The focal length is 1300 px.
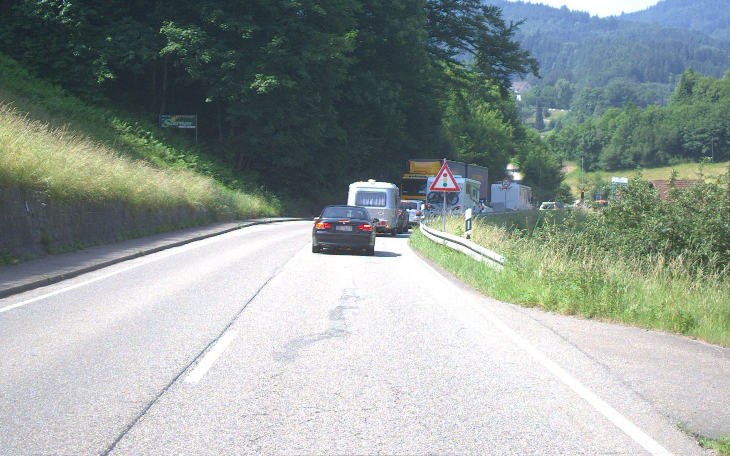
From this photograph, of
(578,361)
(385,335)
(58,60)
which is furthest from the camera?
(58,60)

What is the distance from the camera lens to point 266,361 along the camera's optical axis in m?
12.0

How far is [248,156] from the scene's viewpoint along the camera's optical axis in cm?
7690

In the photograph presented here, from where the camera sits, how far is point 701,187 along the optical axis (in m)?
28.9

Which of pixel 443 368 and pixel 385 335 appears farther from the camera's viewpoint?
pixel 385 335

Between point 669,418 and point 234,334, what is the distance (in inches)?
244

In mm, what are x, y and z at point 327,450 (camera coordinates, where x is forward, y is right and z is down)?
(7922, -216, 1370)

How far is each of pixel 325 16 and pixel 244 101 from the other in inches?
303

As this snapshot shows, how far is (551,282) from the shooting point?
19.0 meters

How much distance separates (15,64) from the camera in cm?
6745

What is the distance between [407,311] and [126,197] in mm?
21540

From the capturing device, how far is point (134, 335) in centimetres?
1409

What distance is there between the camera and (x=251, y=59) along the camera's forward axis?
230 feet

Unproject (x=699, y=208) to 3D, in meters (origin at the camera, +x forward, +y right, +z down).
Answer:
(29.49, 7.62, -0.33)

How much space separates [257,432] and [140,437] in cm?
76

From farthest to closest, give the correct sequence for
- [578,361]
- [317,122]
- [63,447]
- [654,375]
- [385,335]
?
[317,122] > [385,335] > [578,361] > [654,375] > [63,447]

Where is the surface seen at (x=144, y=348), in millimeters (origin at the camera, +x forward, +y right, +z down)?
(12854, -2155, 1228)

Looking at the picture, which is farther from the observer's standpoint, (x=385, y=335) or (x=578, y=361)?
(x=385, y=335)

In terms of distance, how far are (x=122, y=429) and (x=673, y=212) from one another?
22.0m

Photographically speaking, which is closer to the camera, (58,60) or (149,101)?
(58,60)

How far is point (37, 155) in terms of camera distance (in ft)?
92.5

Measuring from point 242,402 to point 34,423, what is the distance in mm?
1687

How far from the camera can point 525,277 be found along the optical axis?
2027 cm
